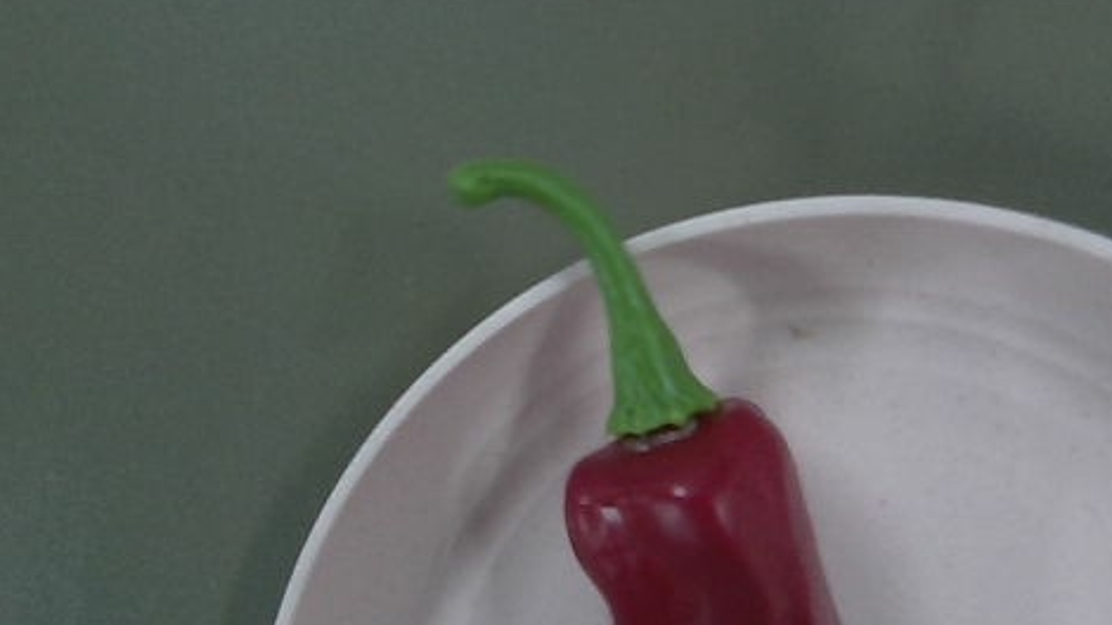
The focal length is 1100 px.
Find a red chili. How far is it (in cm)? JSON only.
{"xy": [689, 529], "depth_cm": 16.0}
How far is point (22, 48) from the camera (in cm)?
23.9
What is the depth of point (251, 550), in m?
0.22
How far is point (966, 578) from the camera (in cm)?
18.8
